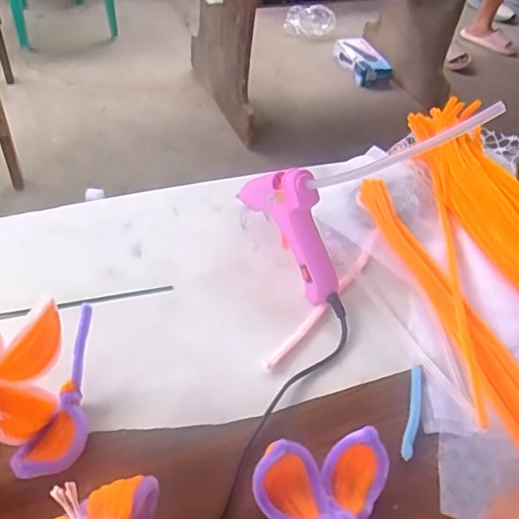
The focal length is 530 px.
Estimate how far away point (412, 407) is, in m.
0.373
